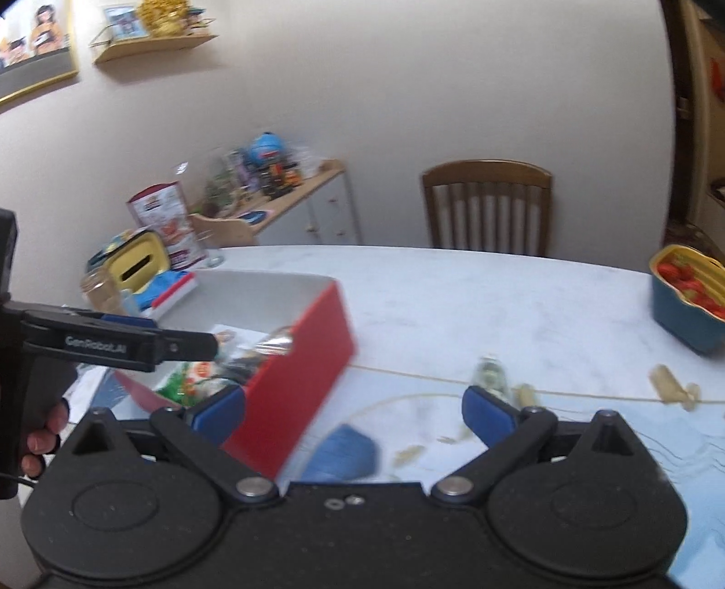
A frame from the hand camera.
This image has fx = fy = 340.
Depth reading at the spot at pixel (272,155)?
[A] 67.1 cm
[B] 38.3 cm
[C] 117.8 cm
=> C
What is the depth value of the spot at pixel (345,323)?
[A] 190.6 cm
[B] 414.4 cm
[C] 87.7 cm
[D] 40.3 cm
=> D
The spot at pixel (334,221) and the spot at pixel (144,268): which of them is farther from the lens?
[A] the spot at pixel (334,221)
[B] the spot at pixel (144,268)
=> A
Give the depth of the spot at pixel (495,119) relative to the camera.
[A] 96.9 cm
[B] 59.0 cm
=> A
